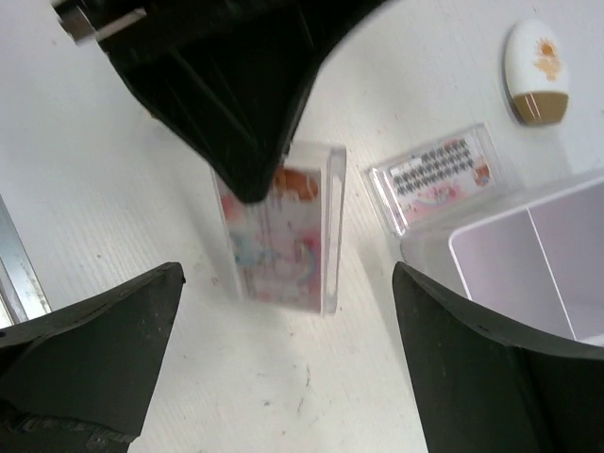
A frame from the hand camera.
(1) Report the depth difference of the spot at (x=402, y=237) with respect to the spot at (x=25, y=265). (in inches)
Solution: 2.5
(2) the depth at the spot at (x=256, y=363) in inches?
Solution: 10.9
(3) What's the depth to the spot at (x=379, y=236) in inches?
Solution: 12.0
